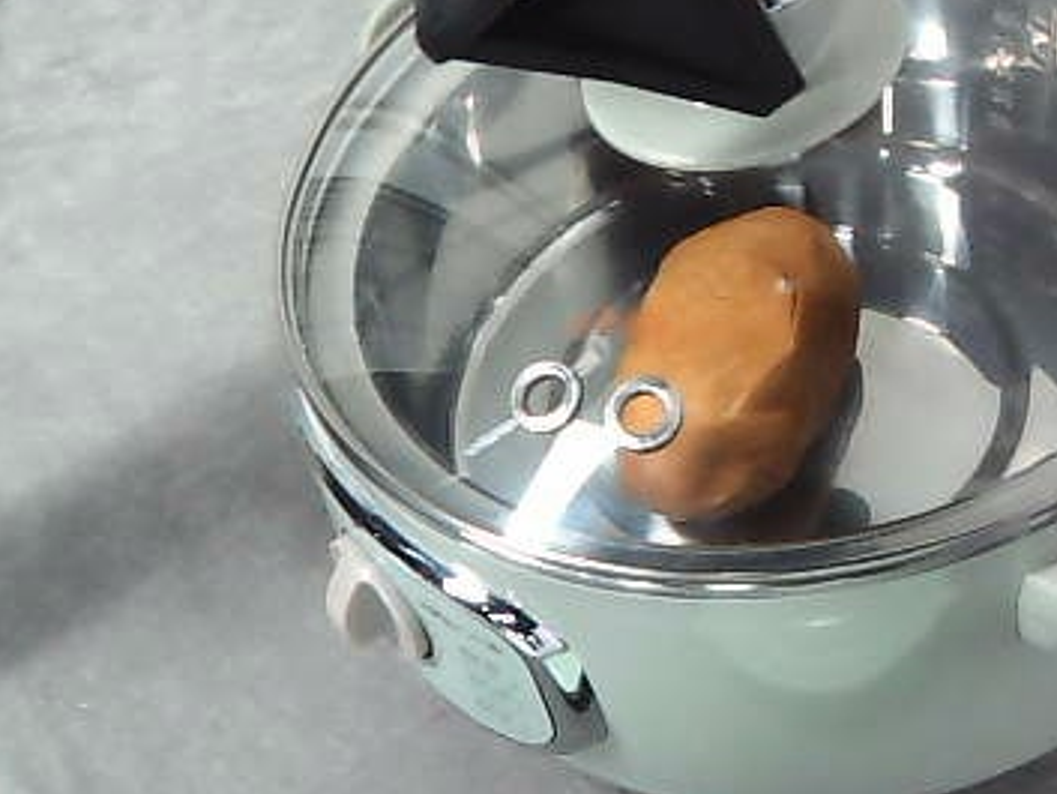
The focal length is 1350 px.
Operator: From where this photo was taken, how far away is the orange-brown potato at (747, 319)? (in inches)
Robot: 13 in.
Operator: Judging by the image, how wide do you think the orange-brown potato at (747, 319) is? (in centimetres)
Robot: 6 cm.
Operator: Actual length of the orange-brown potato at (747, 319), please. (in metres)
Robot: 0.09 m.
